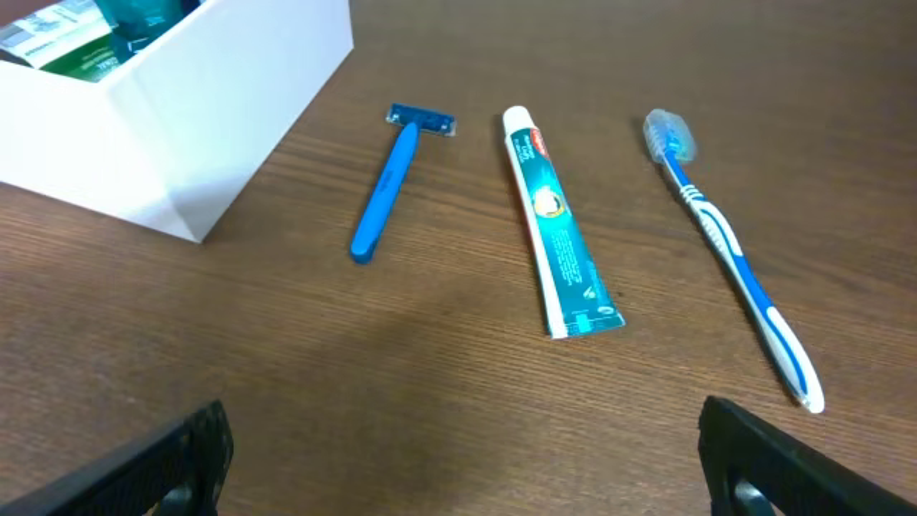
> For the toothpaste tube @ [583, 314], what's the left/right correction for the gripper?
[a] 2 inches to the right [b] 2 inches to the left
[a] 2 inches to the right
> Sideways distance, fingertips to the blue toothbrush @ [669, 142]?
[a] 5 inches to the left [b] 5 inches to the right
[b] 5 inches to the right
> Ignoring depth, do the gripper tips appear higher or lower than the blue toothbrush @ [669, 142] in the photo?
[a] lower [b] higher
[a] lower
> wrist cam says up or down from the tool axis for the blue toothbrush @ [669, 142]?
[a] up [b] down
[a] up
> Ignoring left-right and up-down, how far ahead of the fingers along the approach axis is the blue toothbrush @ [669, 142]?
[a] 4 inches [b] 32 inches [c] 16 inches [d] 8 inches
[d] 8 inches
